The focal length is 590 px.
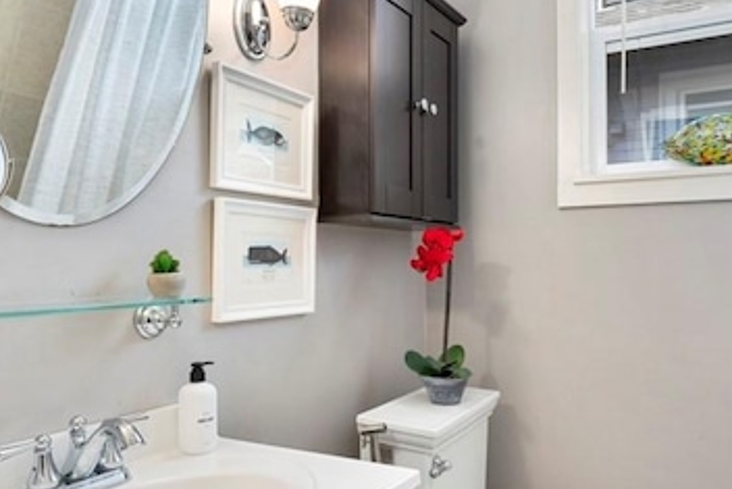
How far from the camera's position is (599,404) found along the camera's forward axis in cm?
174

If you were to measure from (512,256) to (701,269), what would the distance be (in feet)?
1.83

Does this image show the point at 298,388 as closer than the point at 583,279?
Yes

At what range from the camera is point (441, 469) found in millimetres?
1473

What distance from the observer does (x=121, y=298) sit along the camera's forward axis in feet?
3.49

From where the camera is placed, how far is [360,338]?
5.59 feet

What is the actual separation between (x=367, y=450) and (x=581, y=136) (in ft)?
3.72

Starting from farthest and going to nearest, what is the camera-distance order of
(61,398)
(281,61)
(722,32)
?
1. (722,32)
2. (281,61)
3. (61,398)

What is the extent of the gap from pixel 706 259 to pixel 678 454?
57cm

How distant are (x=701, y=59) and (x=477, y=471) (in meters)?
1.41

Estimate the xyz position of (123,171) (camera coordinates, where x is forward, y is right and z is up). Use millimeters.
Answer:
(1090, -427, 128)

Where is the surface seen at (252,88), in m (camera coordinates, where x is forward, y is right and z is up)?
(1.33, -0.24, 0.34)

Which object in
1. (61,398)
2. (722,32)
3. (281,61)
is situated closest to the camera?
(61,398)

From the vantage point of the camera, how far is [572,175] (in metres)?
1.80

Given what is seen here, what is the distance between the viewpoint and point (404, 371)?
1.89 meters

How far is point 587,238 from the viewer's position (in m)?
1.78

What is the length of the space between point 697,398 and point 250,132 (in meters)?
1.40

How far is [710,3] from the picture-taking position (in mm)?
1718

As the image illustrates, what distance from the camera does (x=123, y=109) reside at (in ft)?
3.63

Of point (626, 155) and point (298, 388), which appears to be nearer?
point (298, 388)

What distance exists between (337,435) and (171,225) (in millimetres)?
749

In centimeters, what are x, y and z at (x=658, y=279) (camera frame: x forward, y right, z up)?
(167, 86, -11)

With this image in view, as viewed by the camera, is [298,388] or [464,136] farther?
[464,136]
